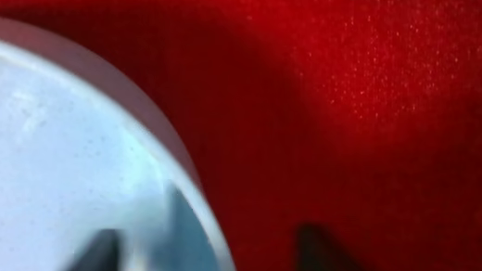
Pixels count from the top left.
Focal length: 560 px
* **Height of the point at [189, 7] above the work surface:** 0.0 cm
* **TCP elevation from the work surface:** 3.7 cm
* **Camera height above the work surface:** 14.4 cm
